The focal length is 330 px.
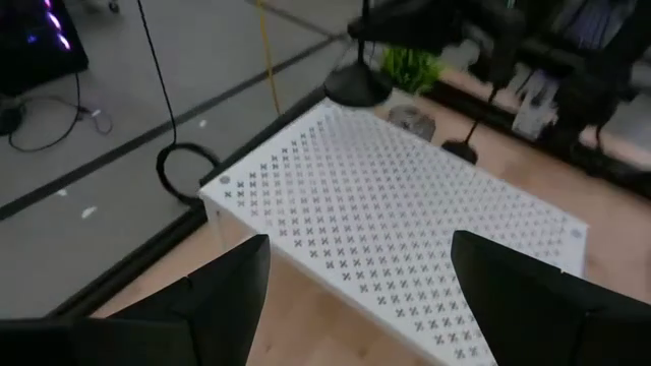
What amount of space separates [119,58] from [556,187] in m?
2.525

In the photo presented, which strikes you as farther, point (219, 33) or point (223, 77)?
point (219, 33)

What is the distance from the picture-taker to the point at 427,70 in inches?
21.94

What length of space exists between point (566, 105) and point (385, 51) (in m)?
0.353

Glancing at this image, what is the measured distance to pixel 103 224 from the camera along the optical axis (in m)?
1.339

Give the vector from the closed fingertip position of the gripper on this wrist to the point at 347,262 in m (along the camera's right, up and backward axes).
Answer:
(0.005, -0.042, -0.158)

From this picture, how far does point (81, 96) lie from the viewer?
185.2 centimetres

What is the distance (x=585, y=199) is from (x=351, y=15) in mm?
3099

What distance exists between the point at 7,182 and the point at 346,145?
5.738 feet

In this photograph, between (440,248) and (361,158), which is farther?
(361,158)

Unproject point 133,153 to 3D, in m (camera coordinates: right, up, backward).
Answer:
(-0.963, 0.168, -1.620)

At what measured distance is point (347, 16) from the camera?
3.158m

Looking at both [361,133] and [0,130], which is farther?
[0,130]

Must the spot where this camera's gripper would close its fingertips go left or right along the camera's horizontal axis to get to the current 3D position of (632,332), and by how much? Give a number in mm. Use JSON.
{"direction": "right", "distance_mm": 36}

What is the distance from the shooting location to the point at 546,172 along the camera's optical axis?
60.5 cm

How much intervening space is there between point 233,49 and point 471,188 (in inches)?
97.17

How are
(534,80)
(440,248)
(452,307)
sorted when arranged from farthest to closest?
1. (534,80)
2. (440,248)
3. (452,307)

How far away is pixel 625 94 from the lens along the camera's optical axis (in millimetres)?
534

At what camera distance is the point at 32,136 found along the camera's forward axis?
5.246 feet

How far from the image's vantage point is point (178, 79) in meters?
2.089

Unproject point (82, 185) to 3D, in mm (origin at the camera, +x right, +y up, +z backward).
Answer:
(-1093, 6, -1453)

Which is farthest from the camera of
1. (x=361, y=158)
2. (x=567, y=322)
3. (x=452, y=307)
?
(x=361, y=158)

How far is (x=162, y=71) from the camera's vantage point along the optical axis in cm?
212.4

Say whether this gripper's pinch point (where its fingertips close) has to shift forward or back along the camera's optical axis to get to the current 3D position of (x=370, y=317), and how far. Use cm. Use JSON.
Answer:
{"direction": "forward", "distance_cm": 13.7}

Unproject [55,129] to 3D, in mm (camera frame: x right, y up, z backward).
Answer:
(-1388, 291, -1656)

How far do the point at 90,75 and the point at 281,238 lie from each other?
2342mm

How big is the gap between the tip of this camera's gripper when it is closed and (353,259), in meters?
0.166
